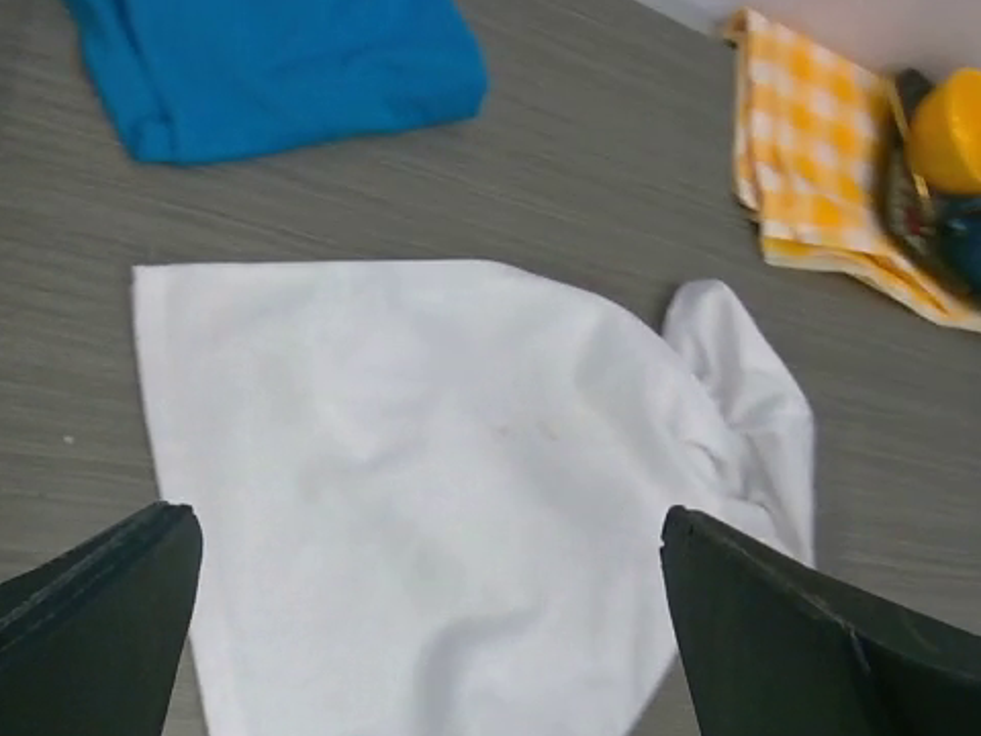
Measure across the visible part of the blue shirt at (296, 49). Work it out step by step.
Actual span ≈ 22.3 cm
Endpoints: (82, 49), (479, 49)
Span in pixels = 479 - 82 = 397 px
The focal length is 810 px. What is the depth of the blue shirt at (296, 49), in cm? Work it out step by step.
Depth = focal length · actual span / span in pixels = 810 · 22.3 / 397 = 45.5 cm
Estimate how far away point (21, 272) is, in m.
0.387
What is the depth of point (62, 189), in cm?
40.3
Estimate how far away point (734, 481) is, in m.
0.549
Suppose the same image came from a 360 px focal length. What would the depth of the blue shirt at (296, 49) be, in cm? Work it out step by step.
Depth = focal length · actual span / span in pixels = 360 · 22.3 / 397 = 20.2 cm
